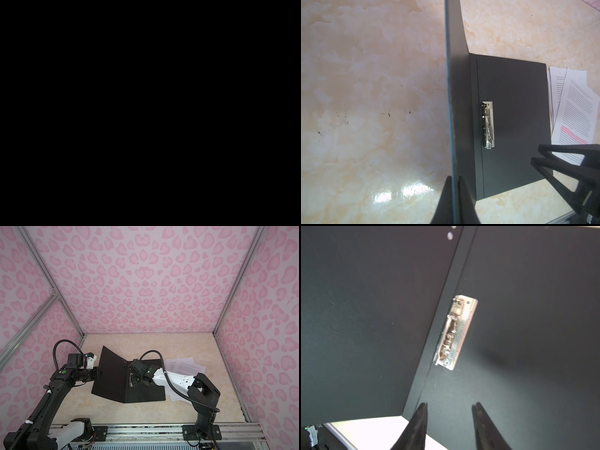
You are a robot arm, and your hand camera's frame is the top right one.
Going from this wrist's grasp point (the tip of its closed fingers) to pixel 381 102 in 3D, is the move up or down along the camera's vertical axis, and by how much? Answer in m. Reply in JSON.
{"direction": "up", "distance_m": 0.066}

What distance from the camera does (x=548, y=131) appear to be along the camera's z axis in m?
0.359

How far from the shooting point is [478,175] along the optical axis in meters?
0.273

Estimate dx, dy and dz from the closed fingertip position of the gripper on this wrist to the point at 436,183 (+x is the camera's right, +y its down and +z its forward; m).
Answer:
(-0.029, 0.079, 0.150)

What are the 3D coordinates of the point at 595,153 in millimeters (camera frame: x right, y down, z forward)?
(210, 56, 175)

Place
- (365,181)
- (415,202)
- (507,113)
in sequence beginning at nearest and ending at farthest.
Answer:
(365,181)
(415,202)
(507,113)

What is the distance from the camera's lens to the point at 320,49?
196 mm

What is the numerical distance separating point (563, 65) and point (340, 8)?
1.934 ft

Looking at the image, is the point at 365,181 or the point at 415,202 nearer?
the point at 365,181

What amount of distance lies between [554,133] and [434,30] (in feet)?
1.402

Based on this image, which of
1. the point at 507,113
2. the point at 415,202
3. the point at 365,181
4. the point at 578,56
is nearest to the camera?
the point at 365,181

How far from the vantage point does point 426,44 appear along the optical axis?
25.1cm

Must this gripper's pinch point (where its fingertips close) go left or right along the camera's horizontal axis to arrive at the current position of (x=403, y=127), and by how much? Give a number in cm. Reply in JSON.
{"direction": "left", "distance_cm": 8.7}

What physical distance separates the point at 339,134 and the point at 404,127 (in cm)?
9.3

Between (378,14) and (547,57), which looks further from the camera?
(547,57)

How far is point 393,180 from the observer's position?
0.220m

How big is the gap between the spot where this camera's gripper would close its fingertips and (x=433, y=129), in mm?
158

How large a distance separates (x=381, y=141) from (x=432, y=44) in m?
0.196

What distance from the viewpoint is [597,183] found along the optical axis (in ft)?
0.456

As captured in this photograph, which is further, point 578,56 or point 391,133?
point 578,56

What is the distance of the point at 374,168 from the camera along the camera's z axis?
0.212 metres

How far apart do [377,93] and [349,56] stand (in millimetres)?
67

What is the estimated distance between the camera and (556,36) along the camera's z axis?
40.2 cm

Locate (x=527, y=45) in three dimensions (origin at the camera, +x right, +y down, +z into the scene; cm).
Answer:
(22.1, -17.7, 35.2)

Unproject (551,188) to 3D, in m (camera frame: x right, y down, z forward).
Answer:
(0.293, 0.208, 0.356)

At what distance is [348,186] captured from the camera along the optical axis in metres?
0.199

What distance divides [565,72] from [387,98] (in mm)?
537
